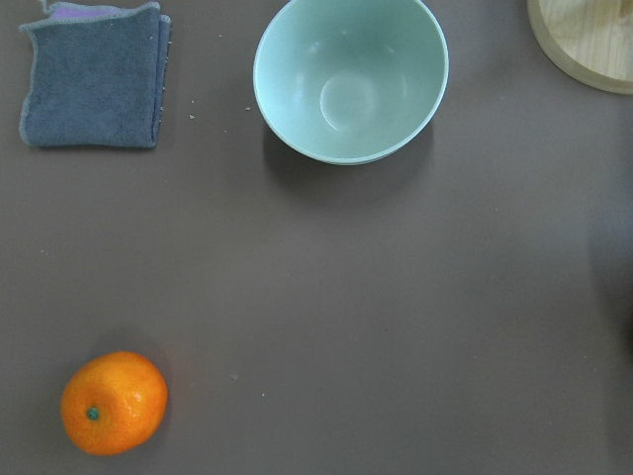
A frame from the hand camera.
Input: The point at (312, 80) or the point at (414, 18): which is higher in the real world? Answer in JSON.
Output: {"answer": "point at (414, 18)"}
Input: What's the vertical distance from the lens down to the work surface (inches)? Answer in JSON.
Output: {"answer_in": 14.0}
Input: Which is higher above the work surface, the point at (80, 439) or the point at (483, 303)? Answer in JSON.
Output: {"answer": "point at (80, 439)"}
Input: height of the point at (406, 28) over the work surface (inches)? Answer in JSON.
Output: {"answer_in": 1.6}
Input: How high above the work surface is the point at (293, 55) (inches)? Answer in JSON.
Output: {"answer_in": 1.3}
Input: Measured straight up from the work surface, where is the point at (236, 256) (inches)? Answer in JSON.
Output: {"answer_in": 0.0}
